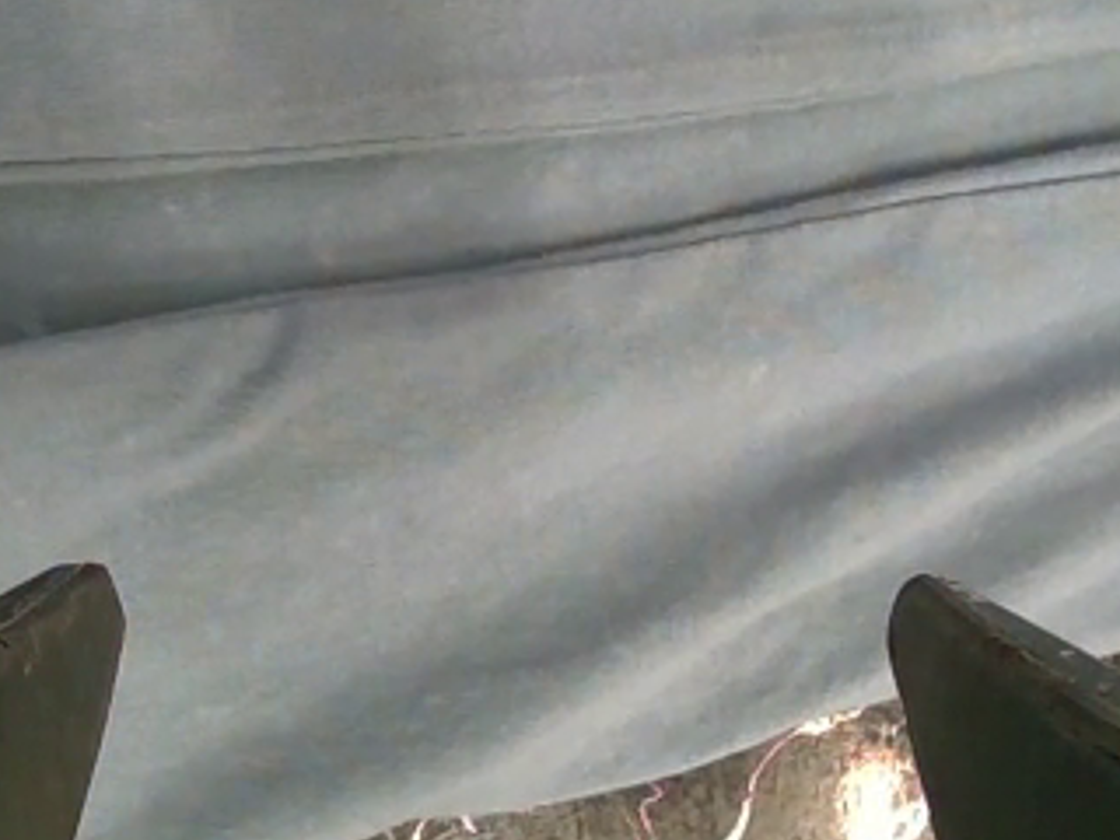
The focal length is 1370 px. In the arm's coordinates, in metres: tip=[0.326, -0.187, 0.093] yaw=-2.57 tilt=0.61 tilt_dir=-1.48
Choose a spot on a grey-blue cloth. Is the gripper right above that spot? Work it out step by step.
Grey-blue cloth: pixel (526, 138)
Where the gripper would land: (356, 393)
Gap right in the image ≈ 0.028 m
Gap up in the image ≈ 0.040 m
Image right, in the arm's axes = (cos(yaw), sin(yaw)) = (cos(-2.57), sin(-2.57)) = (-0.841, -0.541)
Image up, in the arm's axes = (-sin(yaw), cos(yaw)) = (0.541, -0.841)
Move = gap right × image right + gap up × image up = 0.028 × (-0.841, -0.541) + 0.040 × (0.541, -0.841) = (-0.002, -0.049) m
Goal = tip + move = (0.326, -0.187) + (-0.002, -0.049) = (0.324, -0.236) m
Distance to move = √((-0.002)² + (-0.049)²) = 0.049 m
Lined up (within 0.02 m)? 0.049 ≥ 0.02, so no
